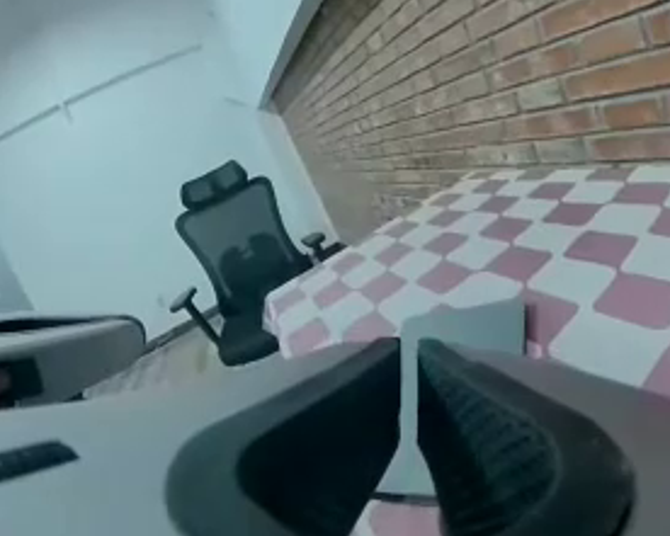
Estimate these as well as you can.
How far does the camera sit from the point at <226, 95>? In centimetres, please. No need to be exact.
Approximately 289 centimetres.
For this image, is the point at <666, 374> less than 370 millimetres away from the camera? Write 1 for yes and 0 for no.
1
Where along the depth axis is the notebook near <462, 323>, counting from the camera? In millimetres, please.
Roughly 403 millimetres from the viewpoint.
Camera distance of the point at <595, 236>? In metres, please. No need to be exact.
Depth: 0.40 metres.
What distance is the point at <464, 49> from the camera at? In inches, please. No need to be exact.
It's roughly 26 inches from the lens.
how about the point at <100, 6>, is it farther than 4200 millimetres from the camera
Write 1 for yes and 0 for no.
0
